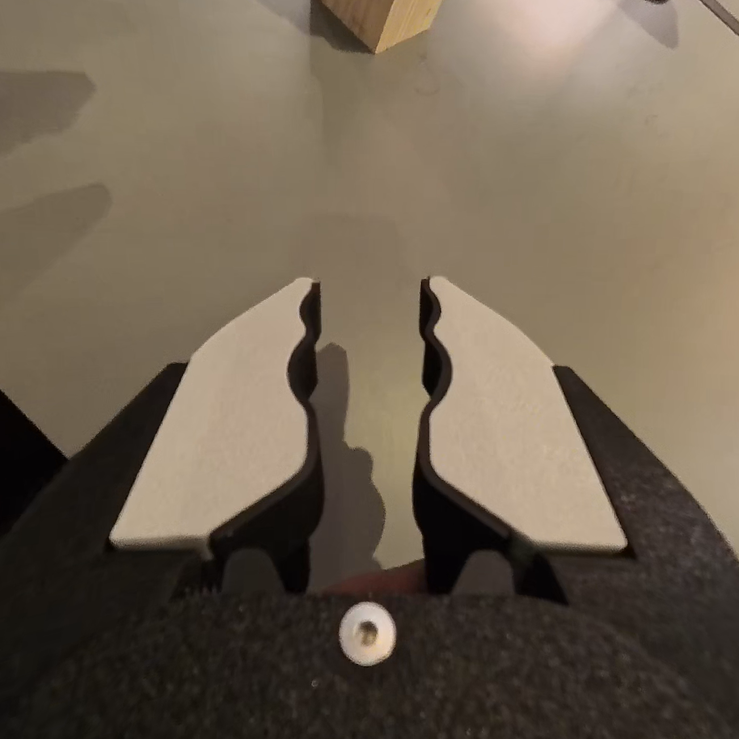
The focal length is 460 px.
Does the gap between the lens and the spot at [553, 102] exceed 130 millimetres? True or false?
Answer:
True.
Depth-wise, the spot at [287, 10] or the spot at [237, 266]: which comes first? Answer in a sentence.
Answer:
The spot at [237, 266] is closest.
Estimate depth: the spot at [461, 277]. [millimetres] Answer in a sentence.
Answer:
It's roughly 203 millimetres from the lens.
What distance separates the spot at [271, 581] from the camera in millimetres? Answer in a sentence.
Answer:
The depth is 61 millimetres.
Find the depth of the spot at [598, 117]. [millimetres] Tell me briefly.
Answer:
Roughly 271 millimetres from the viewpoint.
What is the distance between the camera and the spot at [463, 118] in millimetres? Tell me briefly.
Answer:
233 millimetres or so.
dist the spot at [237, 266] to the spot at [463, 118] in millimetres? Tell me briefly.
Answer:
Straight line: 154 millimetres.
